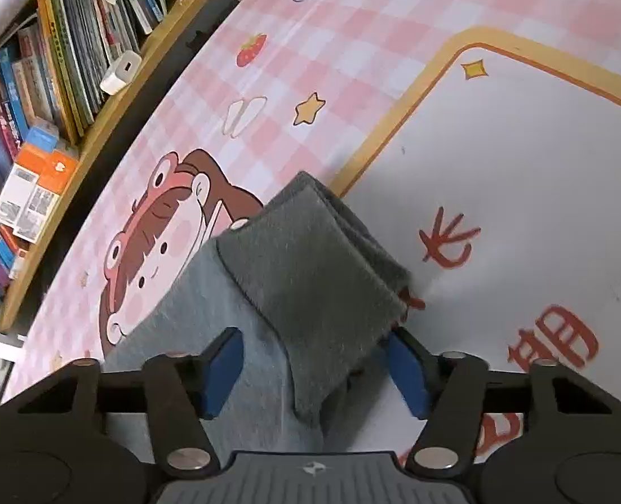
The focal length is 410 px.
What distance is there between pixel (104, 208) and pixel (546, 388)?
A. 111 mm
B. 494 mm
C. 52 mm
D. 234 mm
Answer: B.
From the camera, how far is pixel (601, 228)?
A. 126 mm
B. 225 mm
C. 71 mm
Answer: A.
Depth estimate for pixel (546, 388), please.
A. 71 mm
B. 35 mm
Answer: A.
